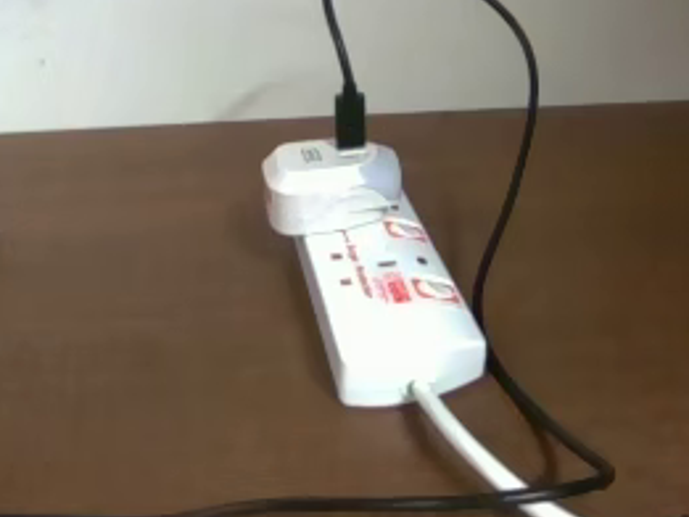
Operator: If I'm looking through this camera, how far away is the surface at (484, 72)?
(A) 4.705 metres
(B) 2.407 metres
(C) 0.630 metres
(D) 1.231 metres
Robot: (C) 0.630 metres
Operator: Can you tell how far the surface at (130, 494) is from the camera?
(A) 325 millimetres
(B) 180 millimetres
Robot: (A) 325 millimetres
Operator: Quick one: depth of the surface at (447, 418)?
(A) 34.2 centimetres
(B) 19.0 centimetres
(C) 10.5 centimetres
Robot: (A) 34.2 centimetres
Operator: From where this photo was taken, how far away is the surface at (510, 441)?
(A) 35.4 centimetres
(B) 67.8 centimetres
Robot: (A) 35.4 centimetres
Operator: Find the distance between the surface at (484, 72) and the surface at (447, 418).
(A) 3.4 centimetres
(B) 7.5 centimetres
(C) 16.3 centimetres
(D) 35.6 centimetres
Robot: (D) 35.6 centimetres
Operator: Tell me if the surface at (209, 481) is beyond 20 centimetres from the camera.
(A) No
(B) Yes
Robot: (B) Yes
